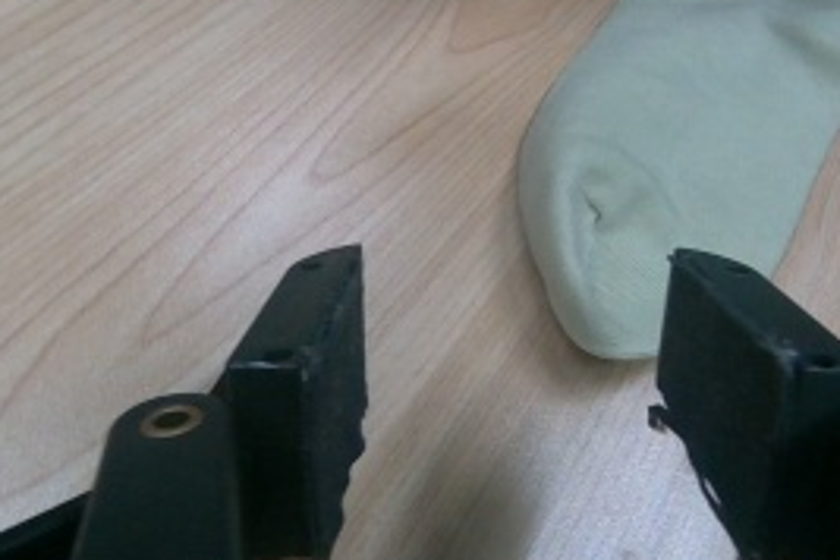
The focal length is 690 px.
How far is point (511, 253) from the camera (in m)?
0.153
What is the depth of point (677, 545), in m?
0.125
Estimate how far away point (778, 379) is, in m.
0.073
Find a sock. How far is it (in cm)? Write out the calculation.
Location: (696, 108)
Edge pixels: (570, 65), (797, 212)
Size in pixels = √((797 - 570)² + (212 - 65)²) = 270 px
Actual size ≈ 7.1 cm
Depth = focal length × actual size / size in pixels = 690 × 7.1 / 270 = 18.1 cm
